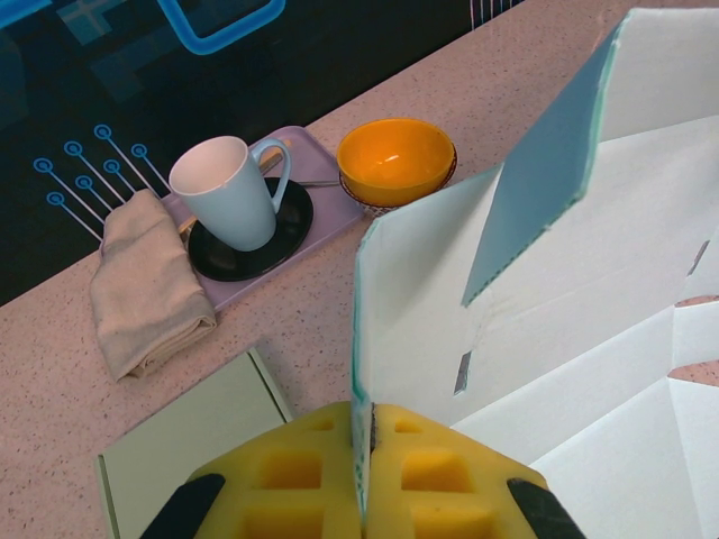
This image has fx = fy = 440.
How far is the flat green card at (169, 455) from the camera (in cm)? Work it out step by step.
Real size ≈ 15.4 cm
Edges: (104, 506), (272, 377)
Size in the image = √((272 − 104)² + (506 − 377)²) = 212 px
Depth = focal length × real size ÷ size in the image = 440 × 15.4 ÷ 212 = 32.0 cm
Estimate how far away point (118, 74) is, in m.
0.466
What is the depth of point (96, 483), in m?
0.381
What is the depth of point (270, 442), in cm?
7.2
